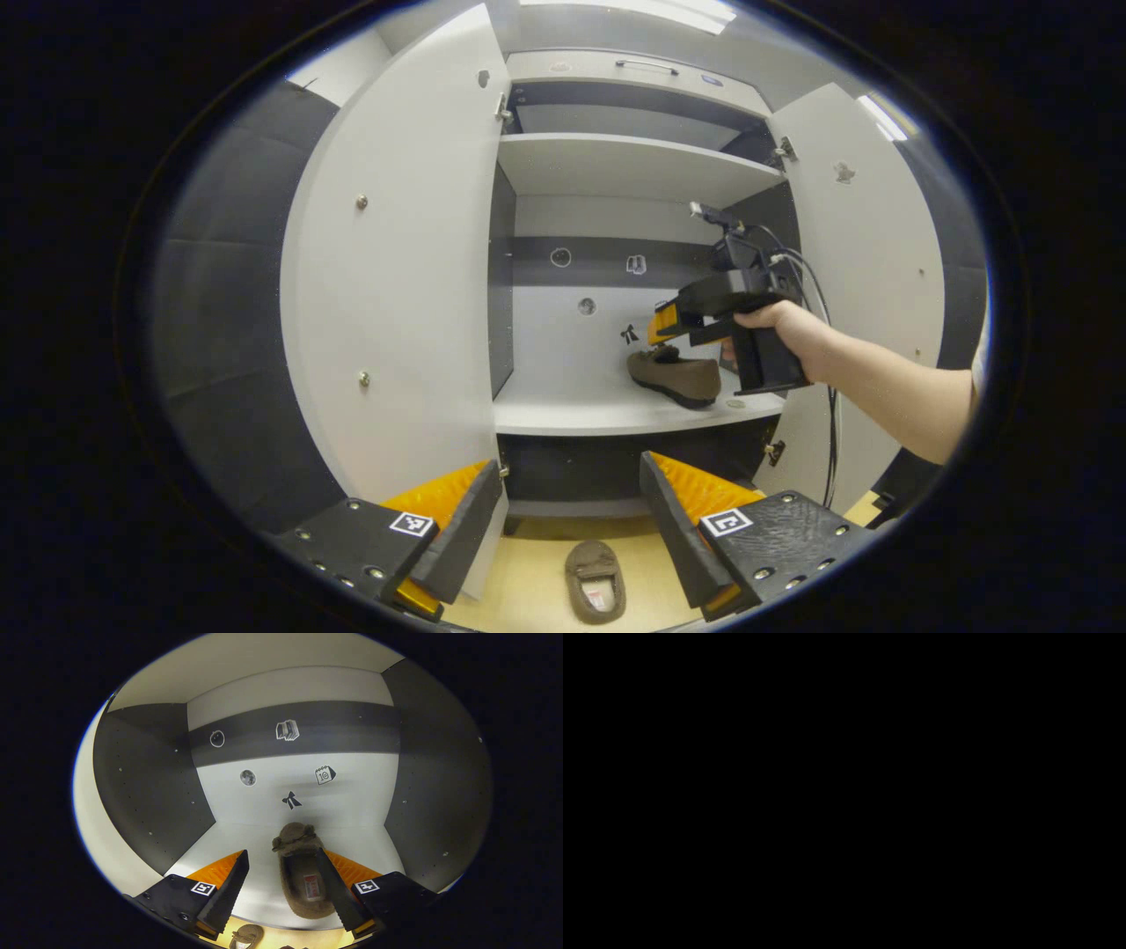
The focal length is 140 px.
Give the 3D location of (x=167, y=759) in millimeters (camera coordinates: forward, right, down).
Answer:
(240, -268, -91)

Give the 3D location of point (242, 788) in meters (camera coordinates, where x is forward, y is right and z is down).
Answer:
(0.333, -0.094, -0.015)

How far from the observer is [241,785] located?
330 millimetres

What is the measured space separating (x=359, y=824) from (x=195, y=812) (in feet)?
1.411

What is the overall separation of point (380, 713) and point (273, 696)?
0.219 metres

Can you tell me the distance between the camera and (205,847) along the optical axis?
0.302 metres

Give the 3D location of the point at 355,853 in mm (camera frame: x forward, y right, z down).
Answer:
(228, 146, 133)

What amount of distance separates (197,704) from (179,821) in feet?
1.157

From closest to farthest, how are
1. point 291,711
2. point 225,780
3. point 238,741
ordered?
point 291,711 < point 238,741 < point 225,780

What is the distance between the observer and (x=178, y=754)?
27.5 cm

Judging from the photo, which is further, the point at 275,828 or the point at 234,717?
the point at 275,828

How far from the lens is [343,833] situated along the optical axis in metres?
0.292

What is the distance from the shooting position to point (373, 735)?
206 mm

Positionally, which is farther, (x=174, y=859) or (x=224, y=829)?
(x=224, y=829)

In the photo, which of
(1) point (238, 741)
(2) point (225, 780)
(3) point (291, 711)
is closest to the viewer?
(3) point (291, 711)

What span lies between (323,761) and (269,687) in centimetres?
21.2

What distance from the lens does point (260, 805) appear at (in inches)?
13.53

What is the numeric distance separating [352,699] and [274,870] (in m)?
0.401

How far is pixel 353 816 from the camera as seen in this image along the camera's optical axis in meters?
0.293

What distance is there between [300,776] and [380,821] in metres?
0.237

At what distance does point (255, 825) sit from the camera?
37.9 cm

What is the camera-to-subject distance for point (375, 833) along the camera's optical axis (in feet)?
0.859

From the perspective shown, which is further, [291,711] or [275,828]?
[275,828]
